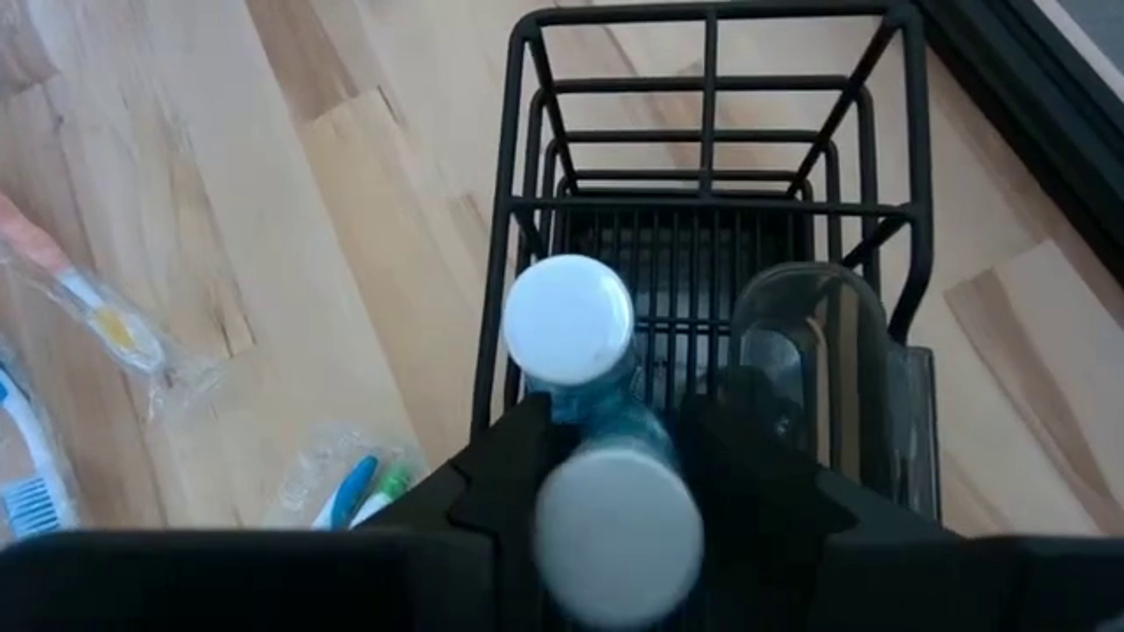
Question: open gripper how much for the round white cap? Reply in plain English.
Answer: Something like 2.1 cm.

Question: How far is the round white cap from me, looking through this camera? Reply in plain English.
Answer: It's about 9.3 cm away.

